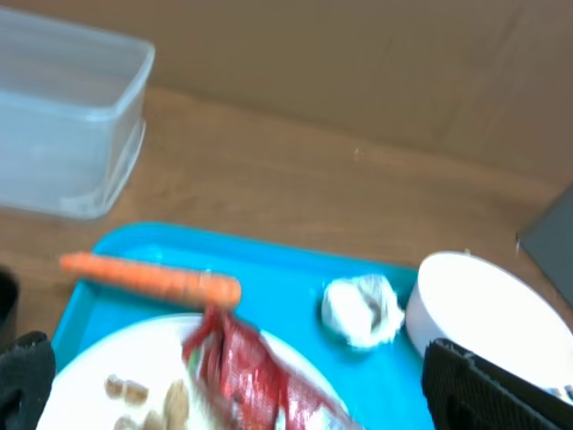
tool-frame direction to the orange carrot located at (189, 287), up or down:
down
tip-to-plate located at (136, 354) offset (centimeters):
6.4 to the left, then 11.2 down, then 10.8 forward
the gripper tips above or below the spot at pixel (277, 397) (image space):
above
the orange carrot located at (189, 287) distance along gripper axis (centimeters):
15.0
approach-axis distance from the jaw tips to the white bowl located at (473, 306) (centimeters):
18.4
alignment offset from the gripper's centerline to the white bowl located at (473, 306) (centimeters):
19.4 to the right, then 13.6 down
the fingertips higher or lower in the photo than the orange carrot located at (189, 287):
lower
